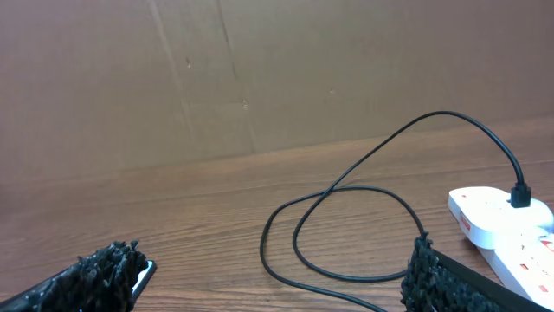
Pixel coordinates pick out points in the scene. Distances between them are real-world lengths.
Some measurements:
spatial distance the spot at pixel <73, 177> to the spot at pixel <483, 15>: 102.5 cm.
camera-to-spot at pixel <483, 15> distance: 48.2 cm.
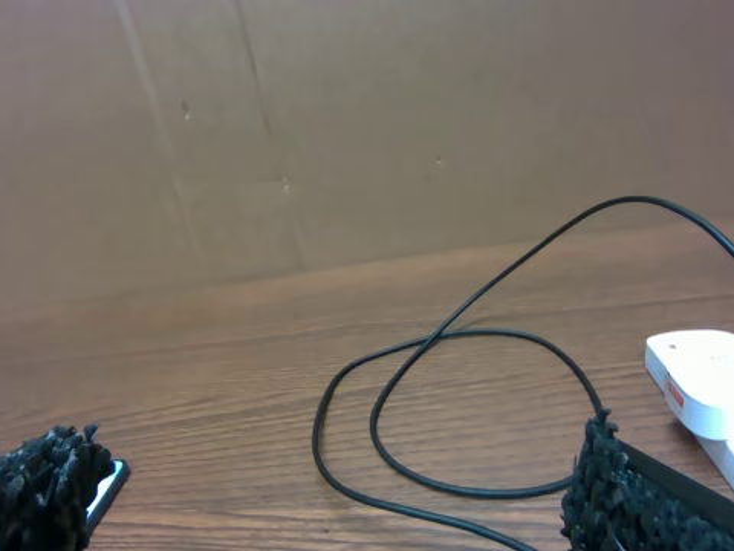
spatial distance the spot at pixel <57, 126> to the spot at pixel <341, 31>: 38.6 cm.
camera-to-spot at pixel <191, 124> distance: 59.5 cm.
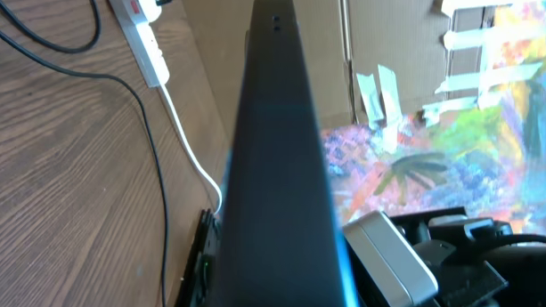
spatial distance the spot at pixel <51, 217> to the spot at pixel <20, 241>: 3.4 cm.
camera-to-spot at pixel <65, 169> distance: 29.1 cm.
